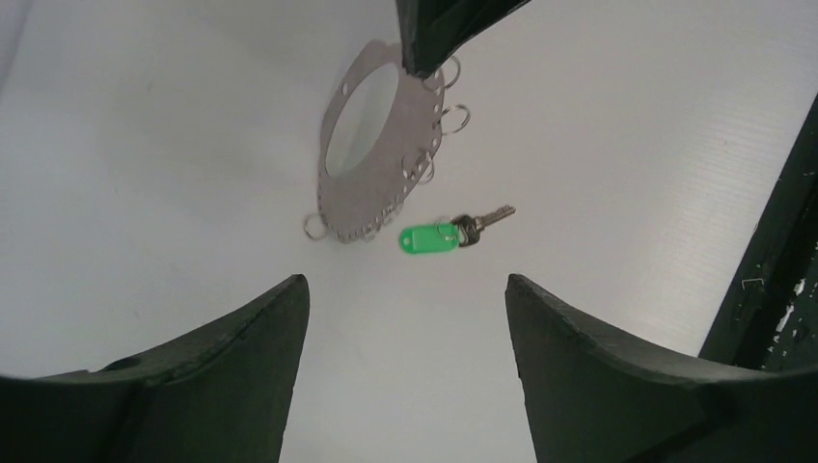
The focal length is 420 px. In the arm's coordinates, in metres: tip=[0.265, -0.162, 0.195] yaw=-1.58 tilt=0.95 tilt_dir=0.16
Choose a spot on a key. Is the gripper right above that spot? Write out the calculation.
Key: pixel (473, 226)
Going straight down, the gripper lands at: (464, 265)
Error right in the image ≈ 0.008 m
Error up in the image ≈ 0.031 m
Image right, in the arm's axes = (cos(yaw), sin(yaw)) = (cos(-1.58), sin(-1.58)) = (-0.009, -1.000)
Image up, in the arm's axes = (-sin(yaw), cos(yaw)) = (1.000, -0.009)
Move = error right × image right + error up × image up = 0.008 × (-0.009, -1.000) + 0.031 × (1.000, -0.009) = (0.031, -0.008) m
Goal = tip + move = (0.265, -0.162) + (0.031, -0.008) = (0.296, -0.170) m
Length of the move = √(0.031² + (-0.008)²) = 0.032 m
Lined up (within 0.02 m)? 0.032 ≥ 0.02, so no
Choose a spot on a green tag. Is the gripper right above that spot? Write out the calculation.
Green tag: pixel (424, 238)
Going straight down, the gripper lands at: (464, 265)
Error right in the image ≈ -0.031 m
Error up in the image ≈ 0.022 m
Image right, in the arm's axes = (cos(yaw), sin(yaw)) = (cos(-1.58), sin(-1.58)) = (-0.009, -1.000)
Image up, in the arm's axes = (-sin(yaw), cos(yaw)) = (1.000, -0.009)
Move = error right × image right + error up × image up = -0.031 × (-0.009, -1.000) + 0.022 × (1.000, -0.009) = (0.022, 0.031) m
Goal = tip + move = (0.265, -0.162) + (0.022, 0.031) = (0.287, -0.131) m
Length of the move = √(0.022² + 0.031²) = 0.038 m
Lined up (within 0.02 m)? 0.038 ≥ 0.02, so no
